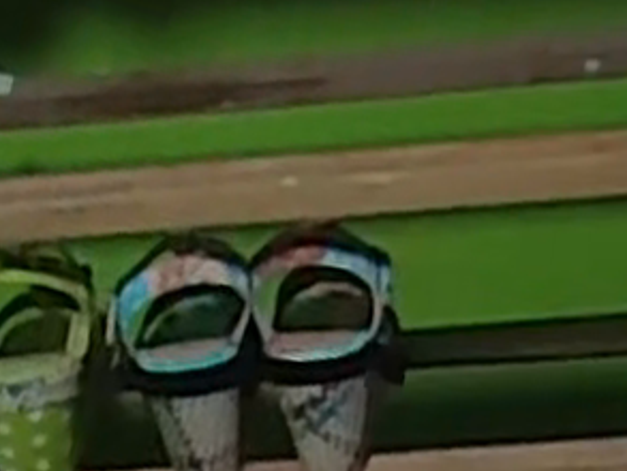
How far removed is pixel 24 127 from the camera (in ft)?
3.467

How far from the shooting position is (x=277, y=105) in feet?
3.405

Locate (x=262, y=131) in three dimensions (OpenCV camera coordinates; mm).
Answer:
(-34, -69, 1071)

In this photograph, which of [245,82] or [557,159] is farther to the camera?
[245,82]

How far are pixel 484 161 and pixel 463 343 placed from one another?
11.32 inches

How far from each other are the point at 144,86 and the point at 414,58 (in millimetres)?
173

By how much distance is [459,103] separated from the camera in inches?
41.08

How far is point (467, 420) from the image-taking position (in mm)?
1174

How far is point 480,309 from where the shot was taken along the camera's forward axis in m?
1.133

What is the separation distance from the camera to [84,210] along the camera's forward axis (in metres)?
0.891

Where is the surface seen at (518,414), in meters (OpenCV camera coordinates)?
(0.149, 0.130, 1.177)

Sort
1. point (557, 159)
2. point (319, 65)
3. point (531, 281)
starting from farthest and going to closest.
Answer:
point (531, 281)
point (319, 65)
point (557, 159)

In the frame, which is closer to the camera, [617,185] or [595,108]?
[617,185]

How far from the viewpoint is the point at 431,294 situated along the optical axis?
1104 millimetres

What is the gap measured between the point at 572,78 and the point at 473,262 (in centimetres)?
14.1

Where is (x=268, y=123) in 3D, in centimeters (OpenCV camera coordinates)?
(-3.0, -7.4, 105.9)

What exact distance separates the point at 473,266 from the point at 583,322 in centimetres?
11.0

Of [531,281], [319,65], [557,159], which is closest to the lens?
[557,159]

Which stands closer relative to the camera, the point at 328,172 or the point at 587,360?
the point at 328,172

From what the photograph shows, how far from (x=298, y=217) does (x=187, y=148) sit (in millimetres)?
196

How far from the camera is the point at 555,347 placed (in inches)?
44.15

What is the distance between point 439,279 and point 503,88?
5.52 inches

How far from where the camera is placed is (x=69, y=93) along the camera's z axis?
1022mm
